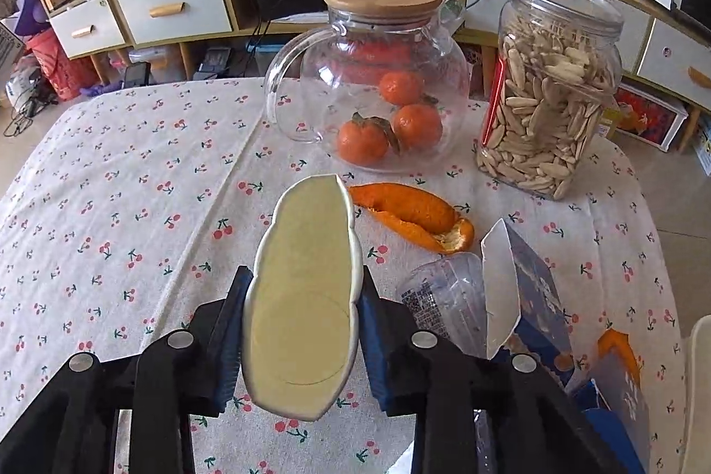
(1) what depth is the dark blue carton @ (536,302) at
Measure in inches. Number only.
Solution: 5.0
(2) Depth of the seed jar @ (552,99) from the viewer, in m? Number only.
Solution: 0.167
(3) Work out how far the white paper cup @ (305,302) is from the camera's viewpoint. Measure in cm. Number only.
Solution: 10.1
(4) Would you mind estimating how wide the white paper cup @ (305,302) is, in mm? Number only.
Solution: 35
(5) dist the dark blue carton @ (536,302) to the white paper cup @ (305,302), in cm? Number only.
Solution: 11.2
